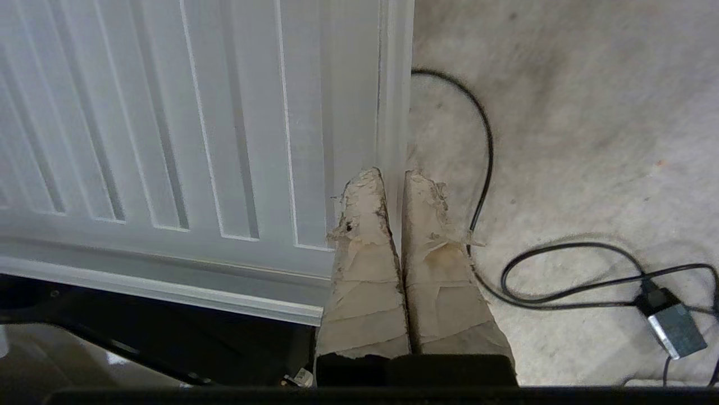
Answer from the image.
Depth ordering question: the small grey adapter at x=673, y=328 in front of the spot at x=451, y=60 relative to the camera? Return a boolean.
False
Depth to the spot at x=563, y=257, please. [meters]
Approx. 0.491 meters
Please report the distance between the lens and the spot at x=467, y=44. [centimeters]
Approx. 39.0 centimeters
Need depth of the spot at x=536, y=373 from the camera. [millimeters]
Approx. 584 millimeters
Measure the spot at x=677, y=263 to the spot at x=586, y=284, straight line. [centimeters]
Approx. 12.6 centimeters
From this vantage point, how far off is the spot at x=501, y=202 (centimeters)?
Approx. 46.1 centimeters
